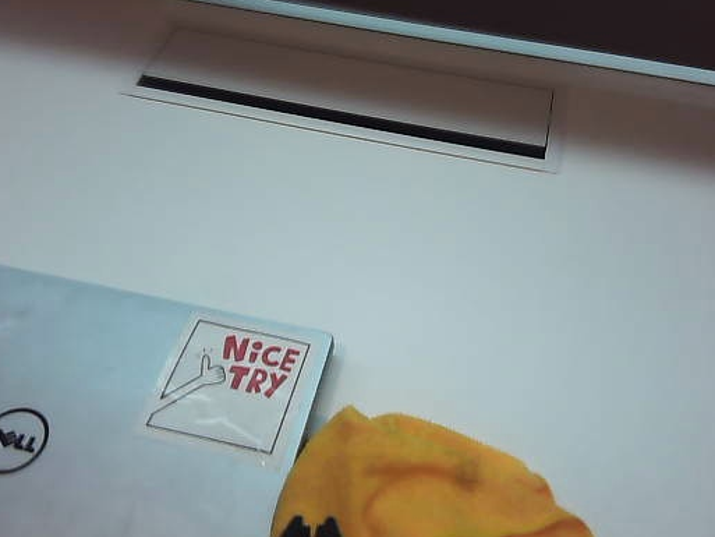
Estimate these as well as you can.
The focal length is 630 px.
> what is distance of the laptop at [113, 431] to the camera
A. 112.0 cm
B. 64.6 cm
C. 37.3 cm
C
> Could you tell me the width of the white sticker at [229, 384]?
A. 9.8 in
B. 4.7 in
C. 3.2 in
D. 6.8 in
C
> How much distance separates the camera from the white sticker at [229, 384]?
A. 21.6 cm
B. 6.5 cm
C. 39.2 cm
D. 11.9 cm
C
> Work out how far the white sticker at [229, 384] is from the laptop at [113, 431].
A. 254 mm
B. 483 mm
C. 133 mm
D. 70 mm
D
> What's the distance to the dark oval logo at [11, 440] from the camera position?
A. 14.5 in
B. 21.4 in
A
